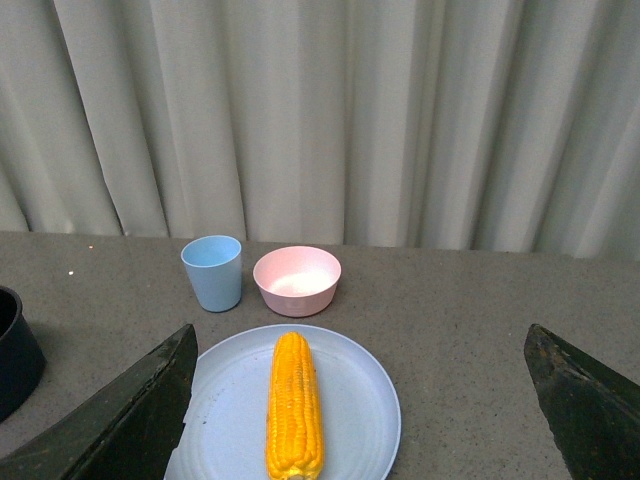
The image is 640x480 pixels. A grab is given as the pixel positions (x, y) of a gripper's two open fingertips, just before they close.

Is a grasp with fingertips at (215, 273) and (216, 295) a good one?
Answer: Yes

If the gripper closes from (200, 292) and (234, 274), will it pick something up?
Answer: No

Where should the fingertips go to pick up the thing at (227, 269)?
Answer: [[181, 284], [247, 279]]

